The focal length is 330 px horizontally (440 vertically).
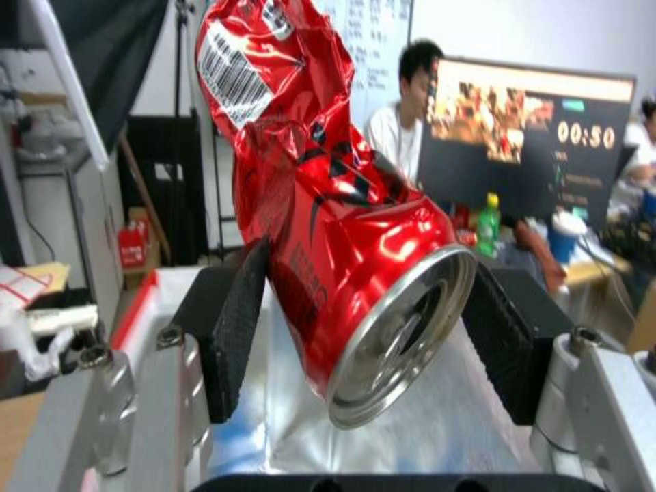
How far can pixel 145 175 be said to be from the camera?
234.3cm

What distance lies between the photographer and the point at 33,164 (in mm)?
1250

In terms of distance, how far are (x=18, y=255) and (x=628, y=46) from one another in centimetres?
465.9

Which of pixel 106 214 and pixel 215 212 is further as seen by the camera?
pixel 215 212

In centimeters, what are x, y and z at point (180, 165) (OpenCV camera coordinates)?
(-107.9, -43.0, 237.1)

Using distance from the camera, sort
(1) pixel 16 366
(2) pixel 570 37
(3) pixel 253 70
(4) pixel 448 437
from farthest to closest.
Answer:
(2) pixel 570 37 → (1) pixel 16 366 → (4) pixel 448 437 → (3) pixel 253 70

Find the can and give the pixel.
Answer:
[329,206]

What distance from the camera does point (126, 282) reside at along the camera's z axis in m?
2.150

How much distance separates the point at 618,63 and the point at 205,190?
397.1cm

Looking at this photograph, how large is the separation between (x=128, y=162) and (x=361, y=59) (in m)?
1.688

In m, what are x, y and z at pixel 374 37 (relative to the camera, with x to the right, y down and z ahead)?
(0.316, -1.115, 2.361)

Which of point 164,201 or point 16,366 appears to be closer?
point 16,366

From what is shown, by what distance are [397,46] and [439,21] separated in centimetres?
39.2

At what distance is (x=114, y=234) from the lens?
6.683 ft

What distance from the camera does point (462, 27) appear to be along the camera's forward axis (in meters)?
2.602

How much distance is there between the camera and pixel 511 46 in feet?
9.181

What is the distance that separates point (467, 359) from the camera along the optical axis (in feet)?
0.833

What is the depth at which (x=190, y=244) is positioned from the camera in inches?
100.81
